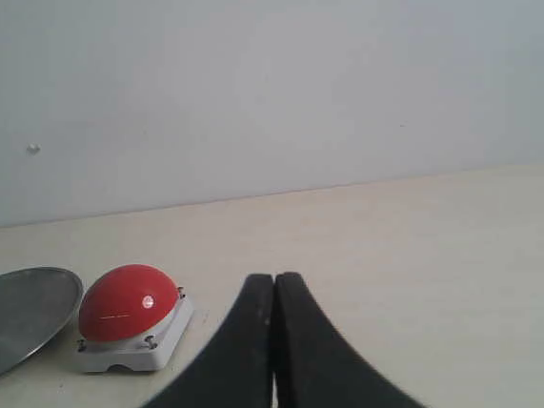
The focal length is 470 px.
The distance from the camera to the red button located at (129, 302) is 416 mm.
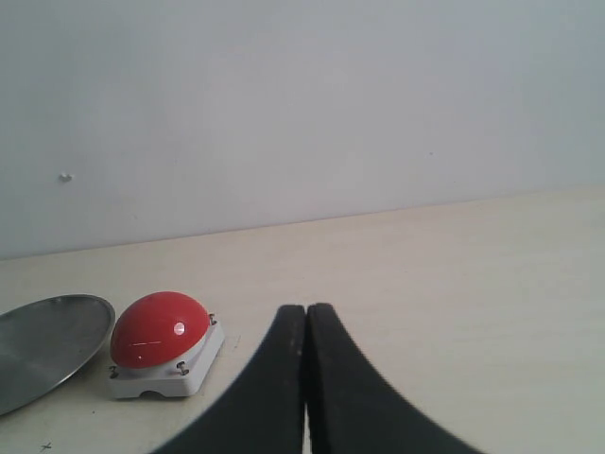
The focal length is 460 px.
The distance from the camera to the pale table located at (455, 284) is 496 mm.
